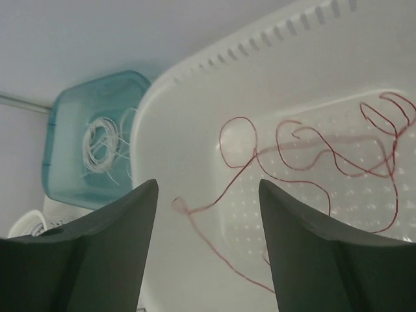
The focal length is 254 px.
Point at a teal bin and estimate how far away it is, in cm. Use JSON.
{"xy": [65, 129], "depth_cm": 62.2}
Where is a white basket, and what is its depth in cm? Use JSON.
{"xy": [195, 129], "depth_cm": 36.0}
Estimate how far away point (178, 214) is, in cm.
34.4
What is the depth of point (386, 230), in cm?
27.8
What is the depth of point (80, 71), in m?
0.48
